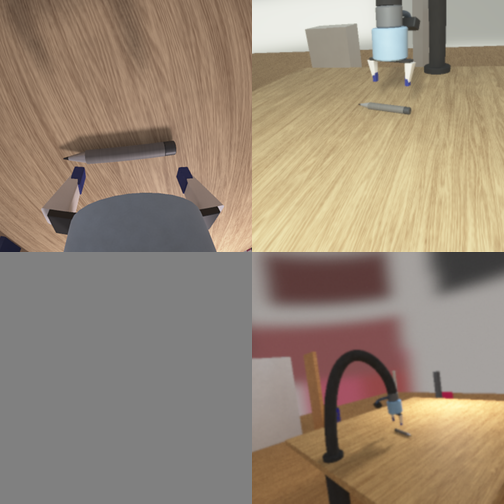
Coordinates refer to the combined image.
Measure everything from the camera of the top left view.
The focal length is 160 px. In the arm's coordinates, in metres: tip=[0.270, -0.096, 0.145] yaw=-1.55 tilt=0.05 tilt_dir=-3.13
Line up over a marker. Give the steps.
Marker: at (125, 152)
Where the gripper would land: (129, 136)
Error right in the picture: about -0.003 m
Error up in the picture: about -0.013 m
Picture right, in the arm's axes = (cos(yaw), sin(yaw)) = (cos(-1.55), sin(-1.55)) = (0.021, -1.000)
Picture up, in the arm's axes = (-sin(yaw), cos(yaw)) = (1.000, 0.021)
Move = error right * picture right + error up * picture up = -0.003 * (0.021, -1.000) + (-0.013) * (1.000, 0.021) = (-0.013, 0.003) m
Goal = tip + move = (0.270, -0.096) + (-0.013, 0.003) = (0.257, -0.093) m
Length of the move = sqrt((-0.013)^2 + 0.003^2) = 0.013 m
Lined up before the move (within 0.02 m)? 0.013 < 0.02, so yes
